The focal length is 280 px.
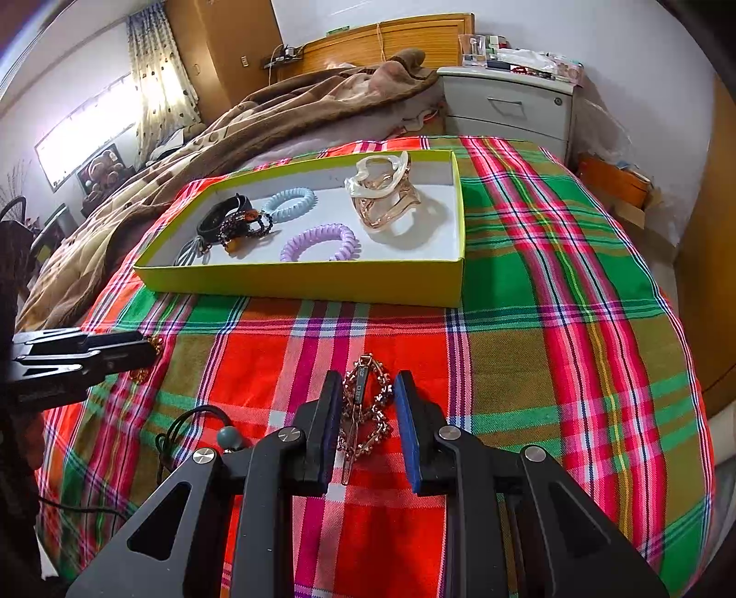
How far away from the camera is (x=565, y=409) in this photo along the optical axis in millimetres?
100

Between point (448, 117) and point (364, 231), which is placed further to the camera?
point (448, 117)

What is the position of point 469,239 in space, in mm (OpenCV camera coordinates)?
(71, -48, 181)

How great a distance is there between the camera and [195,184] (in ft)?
1.230

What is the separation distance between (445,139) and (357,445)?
1.160 feet

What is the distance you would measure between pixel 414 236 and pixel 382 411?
12.1 cm

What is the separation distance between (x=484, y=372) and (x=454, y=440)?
59 millimetres

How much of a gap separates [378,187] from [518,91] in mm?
714

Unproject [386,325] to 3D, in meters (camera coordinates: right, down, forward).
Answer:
(0.011, 0.009, 0.149)

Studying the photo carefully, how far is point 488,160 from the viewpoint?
0.822ft

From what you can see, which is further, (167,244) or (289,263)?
(167,244)

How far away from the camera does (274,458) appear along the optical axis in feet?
0.208

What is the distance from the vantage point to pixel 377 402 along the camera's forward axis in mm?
122

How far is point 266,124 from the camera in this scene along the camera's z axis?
1.733ft

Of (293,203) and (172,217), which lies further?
(172,217)

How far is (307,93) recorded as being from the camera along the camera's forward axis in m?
0.854

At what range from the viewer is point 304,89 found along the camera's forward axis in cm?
100.2
